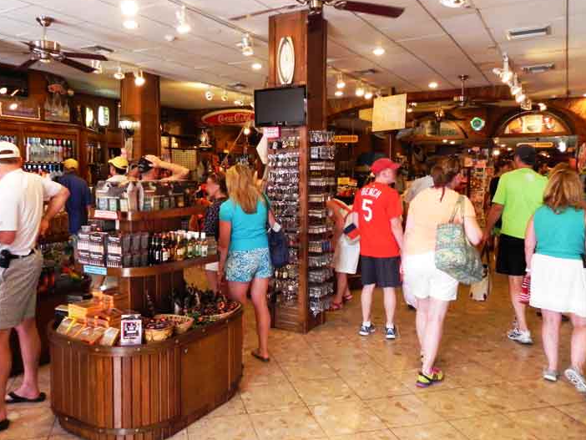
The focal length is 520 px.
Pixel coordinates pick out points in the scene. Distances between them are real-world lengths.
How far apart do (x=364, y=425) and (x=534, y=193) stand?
2.68 meters

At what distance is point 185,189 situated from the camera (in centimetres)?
353

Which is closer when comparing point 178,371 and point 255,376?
point 178,371

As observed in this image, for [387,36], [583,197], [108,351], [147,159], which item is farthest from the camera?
[387,36]

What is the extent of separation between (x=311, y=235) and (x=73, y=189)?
3.08 metres

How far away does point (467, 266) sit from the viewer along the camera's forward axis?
11.8ft

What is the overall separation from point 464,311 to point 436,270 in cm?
254

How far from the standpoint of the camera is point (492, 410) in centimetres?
352

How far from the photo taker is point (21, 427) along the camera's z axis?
10.5 ft

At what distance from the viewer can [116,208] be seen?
3.12 m

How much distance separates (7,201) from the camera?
121 inches

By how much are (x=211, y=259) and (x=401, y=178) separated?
8.53 m

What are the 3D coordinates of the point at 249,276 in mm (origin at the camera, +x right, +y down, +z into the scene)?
(-338, 436, 3990)

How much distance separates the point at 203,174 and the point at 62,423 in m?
9.84

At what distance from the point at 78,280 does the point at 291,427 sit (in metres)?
2.32

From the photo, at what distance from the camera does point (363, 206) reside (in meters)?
4.76

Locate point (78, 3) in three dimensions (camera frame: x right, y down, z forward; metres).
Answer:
(-2.17, -2.19, 5.17)

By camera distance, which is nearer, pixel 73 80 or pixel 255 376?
pixel 255 376

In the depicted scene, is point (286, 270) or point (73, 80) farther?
point (73, 80)

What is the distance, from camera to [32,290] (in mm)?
3345

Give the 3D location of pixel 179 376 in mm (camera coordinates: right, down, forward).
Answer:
(-681, 937, 3097)

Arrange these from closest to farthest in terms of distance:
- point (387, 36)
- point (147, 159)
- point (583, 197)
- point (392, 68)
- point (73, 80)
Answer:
point (583, 197), point (147, 159), point (387, 36), point (392, 68), point (73, 80)

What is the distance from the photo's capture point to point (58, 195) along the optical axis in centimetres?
364
